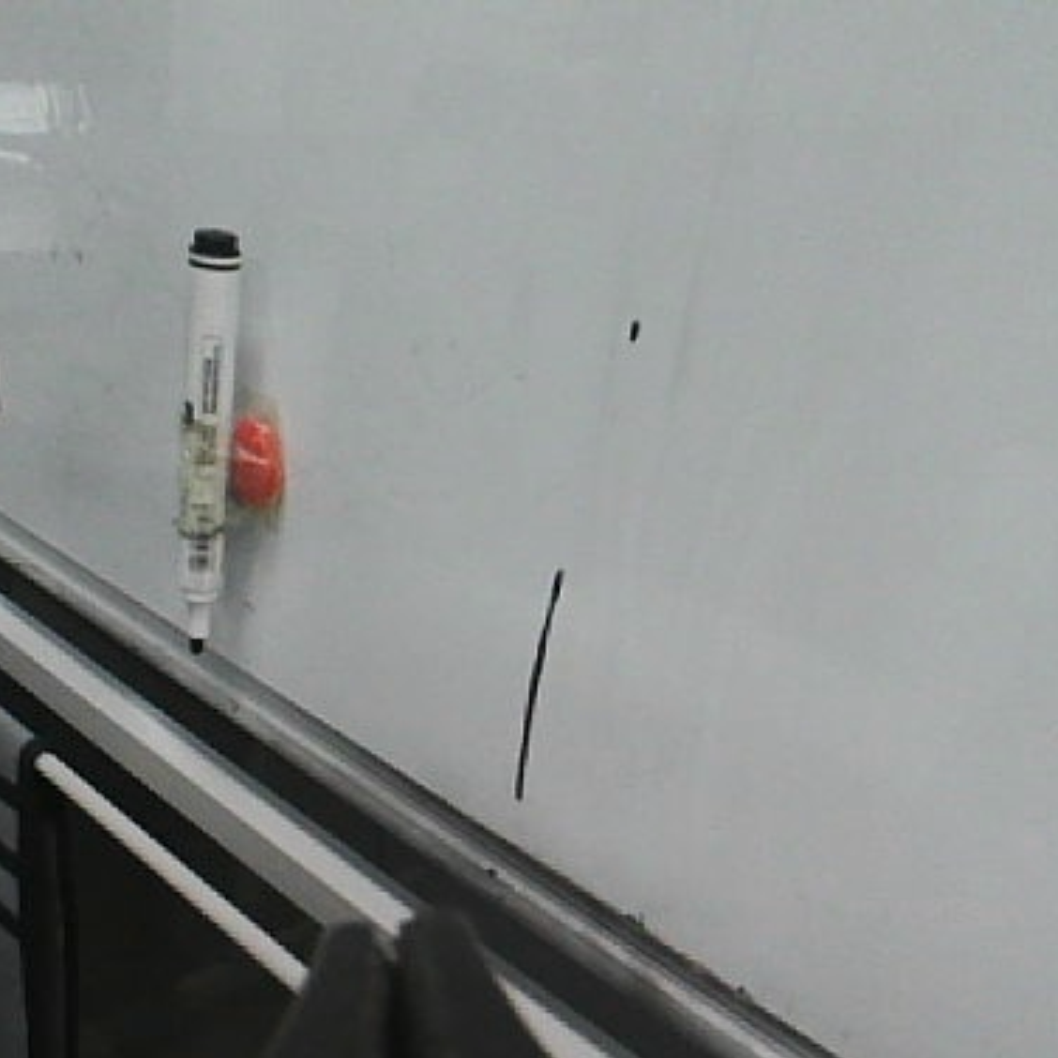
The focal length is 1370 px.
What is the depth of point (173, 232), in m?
0.444
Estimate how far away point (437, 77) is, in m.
0.344
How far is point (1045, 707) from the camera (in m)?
0.262
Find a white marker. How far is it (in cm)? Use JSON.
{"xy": [215, 260], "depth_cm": 39.5}
